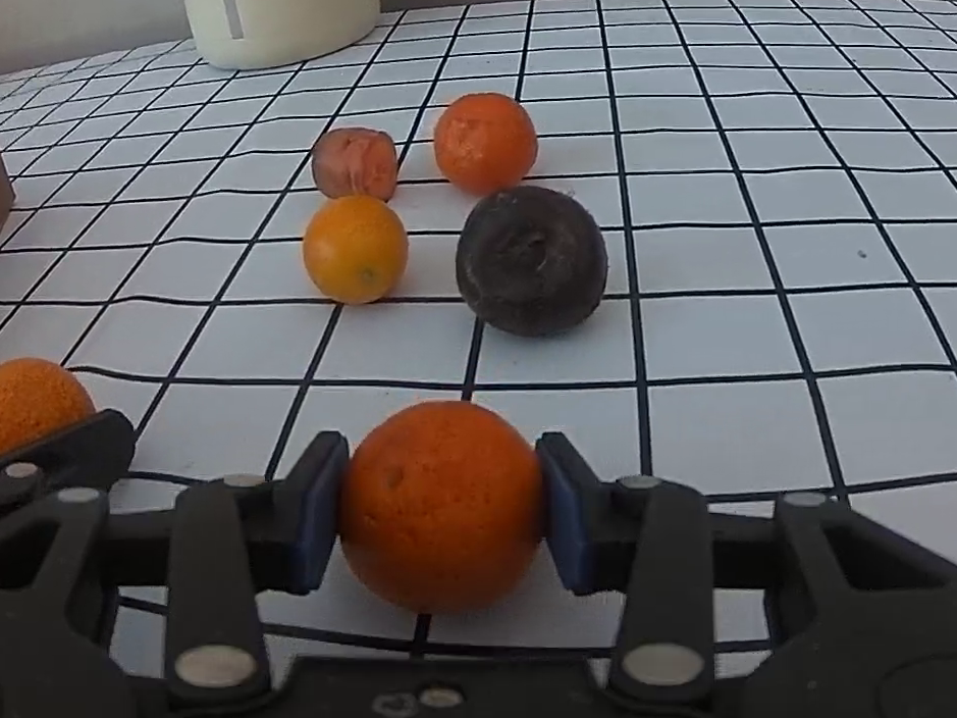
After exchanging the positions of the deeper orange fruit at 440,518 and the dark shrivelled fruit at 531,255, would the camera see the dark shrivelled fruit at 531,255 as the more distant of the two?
no
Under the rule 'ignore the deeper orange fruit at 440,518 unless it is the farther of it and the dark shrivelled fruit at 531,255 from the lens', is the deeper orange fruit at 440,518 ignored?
yes
